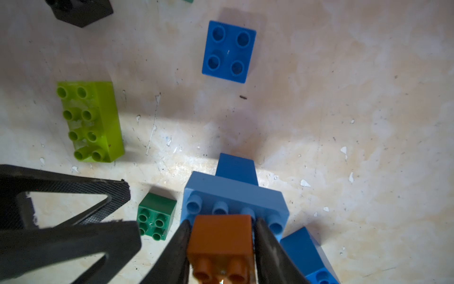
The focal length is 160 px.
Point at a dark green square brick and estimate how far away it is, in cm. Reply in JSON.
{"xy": [156, 207], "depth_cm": 15.3}
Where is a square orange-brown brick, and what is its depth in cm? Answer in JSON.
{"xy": [220, 251], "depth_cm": 7.3}
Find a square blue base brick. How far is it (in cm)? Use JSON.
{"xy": [230, 40], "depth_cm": 10.6}
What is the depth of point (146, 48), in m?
0.129
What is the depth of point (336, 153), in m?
0.141
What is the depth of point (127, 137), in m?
0.152
